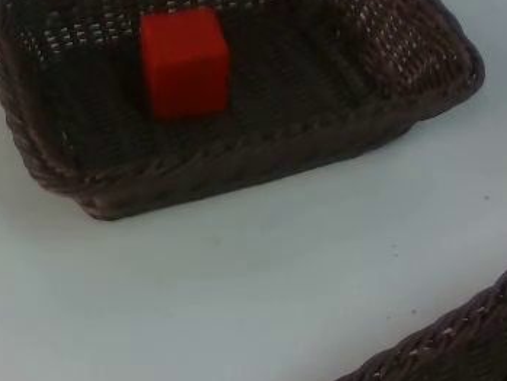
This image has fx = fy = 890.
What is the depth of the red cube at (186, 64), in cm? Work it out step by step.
True span ≈ 6.8 cm
Opposite edges: (180, 12), (193, 116)
Span in pixels = √((193 - 180)² + (116 - 12)²) = 105 px
Distance from the camera = focal length · true span / span in pixels = 890 · 6.8 / 105 = 57.6 cm
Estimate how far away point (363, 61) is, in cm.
63.0
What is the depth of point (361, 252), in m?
0.555
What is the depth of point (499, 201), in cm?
57.8
